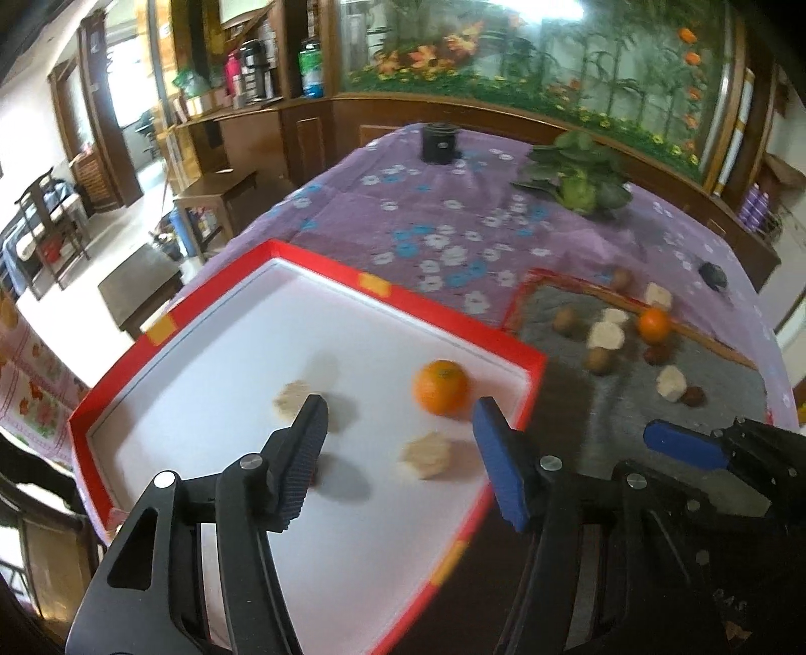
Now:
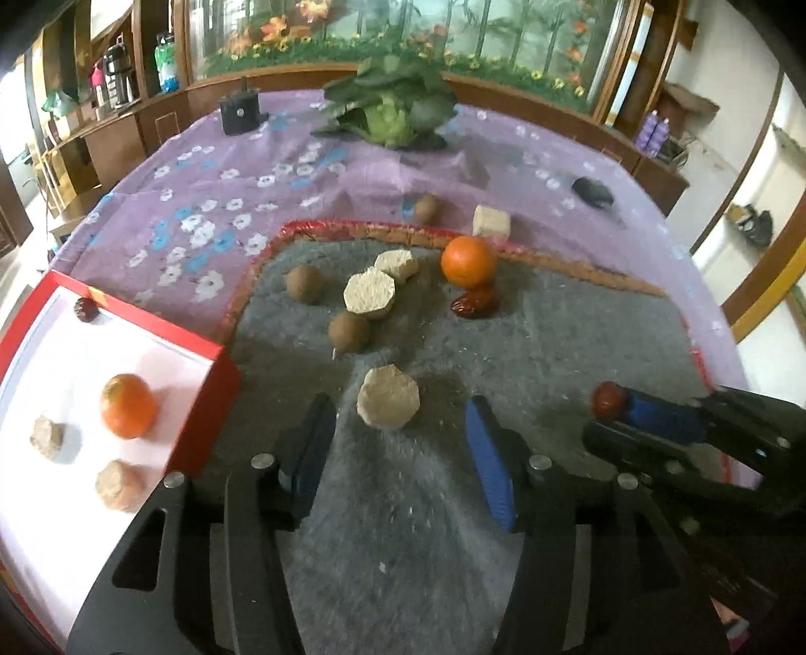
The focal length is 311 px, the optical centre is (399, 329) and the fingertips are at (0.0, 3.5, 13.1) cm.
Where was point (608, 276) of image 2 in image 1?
[723, 349]
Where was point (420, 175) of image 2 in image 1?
[616, 250]
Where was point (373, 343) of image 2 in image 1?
[607, 371]
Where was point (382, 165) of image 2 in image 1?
[586, 234]
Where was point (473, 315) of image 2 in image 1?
[654, 363]
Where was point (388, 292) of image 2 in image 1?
[620, 339]
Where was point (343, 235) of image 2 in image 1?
[577, 289]
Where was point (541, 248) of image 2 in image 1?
[685, 321]
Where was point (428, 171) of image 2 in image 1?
[616, 245]
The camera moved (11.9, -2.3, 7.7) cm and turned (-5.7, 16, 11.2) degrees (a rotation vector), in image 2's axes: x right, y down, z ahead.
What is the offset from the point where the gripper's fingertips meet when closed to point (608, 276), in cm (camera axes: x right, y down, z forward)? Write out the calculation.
In image 1: (723, 349)
Lens distortion: too large to triangulate
Estimated depth ≈ 23.0 cm
Right of the camera ≈ 18.8 cm
Down from the camera ≈ -4.7 cm
Offset = (right, down, depth) − fingertips = (18.8, -4.7, 23.0) − (0.0, 3.5, 13.1) = (18.8, -8.2, 9.9) cm
Is that point where the fingertips would close? no
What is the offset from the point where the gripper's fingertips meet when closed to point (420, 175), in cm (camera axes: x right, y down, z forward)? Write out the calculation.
In image 1: (616, 250)
Lens distortion: too large to triangulate
Estimated depth ≈ 24.3 cm
Right of the camera ≈ 1.8 cm
Down from the camera ≈ -13.2 cm
Offset = (right, down, depth) − fingertips = (1.8, -13.2, 24.3) − (0.0, 3.5, 13.1) = (1.8, -16.7, 11.2) cm
Is that point where the fingertips would close? no
